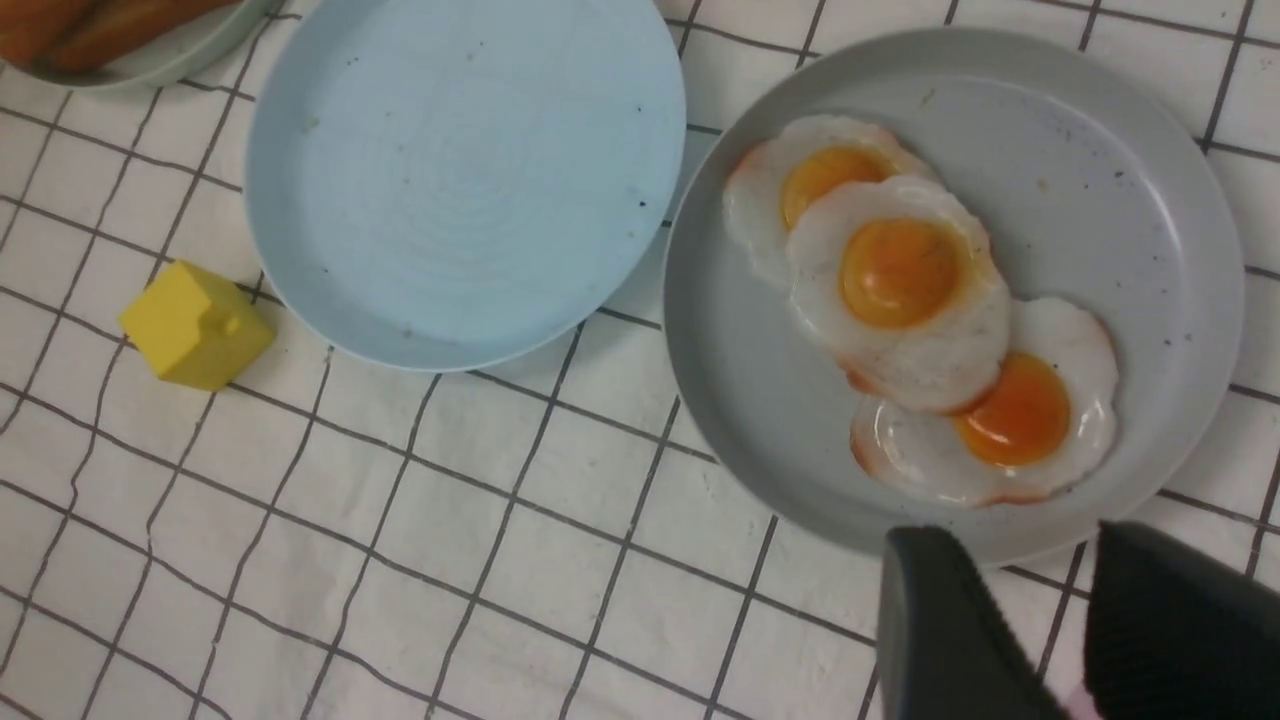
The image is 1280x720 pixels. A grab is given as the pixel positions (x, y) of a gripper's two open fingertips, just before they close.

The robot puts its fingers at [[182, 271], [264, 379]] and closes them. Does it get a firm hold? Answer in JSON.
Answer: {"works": true}

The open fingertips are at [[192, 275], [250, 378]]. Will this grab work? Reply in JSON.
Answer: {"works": true}

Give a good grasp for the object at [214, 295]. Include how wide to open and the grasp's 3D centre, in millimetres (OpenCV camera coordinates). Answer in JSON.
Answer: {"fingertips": [[169, 396], [273, 285]], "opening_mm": 64, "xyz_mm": [-182, -15, 378]}

